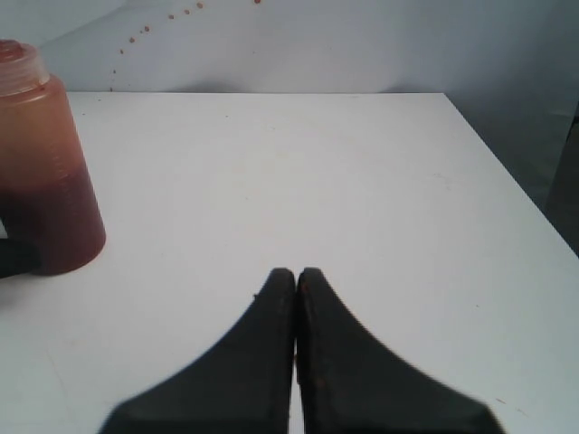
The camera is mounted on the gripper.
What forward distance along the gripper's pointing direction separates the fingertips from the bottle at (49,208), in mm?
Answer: 220 millimetres along the approach axis.
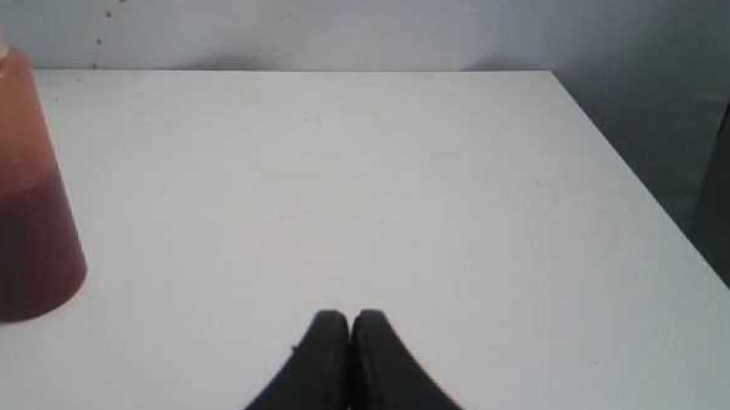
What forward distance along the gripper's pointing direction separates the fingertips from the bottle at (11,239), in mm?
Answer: 219 millimetres along the approach axis.
